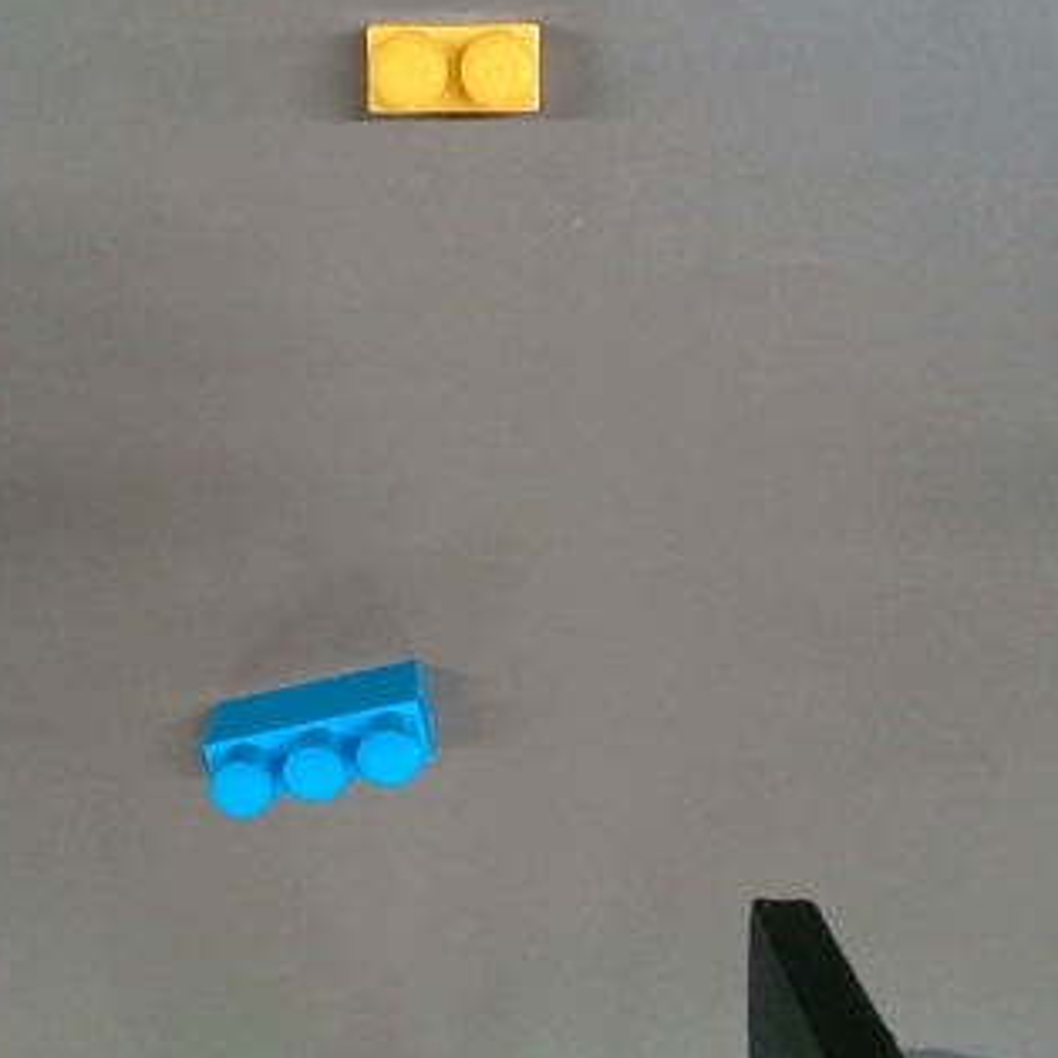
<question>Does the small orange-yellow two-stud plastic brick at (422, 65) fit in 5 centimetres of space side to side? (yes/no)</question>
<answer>Yes.</answer>
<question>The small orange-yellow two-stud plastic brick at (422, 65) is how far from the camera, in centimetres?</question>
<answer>46.3 centimetres, roughly.</answer>
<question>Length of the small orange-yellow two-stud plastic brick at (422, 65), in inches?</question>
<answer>2.4 inches or so.</answer>
